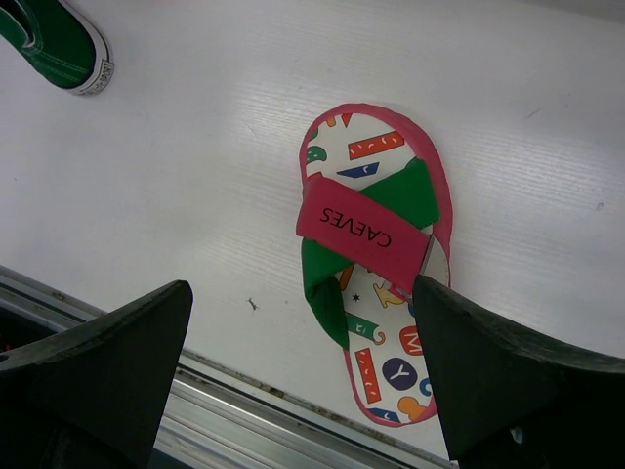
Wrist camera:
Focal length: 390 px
Q: In a mirrored, selfie-style preview of this shot, which way from the red flip-flop is the green sneaker: left or right?
A: right
Q: Which horizontal direction in the camera image points from the red flip-flop toward the green sneaker: left or right?
A: left
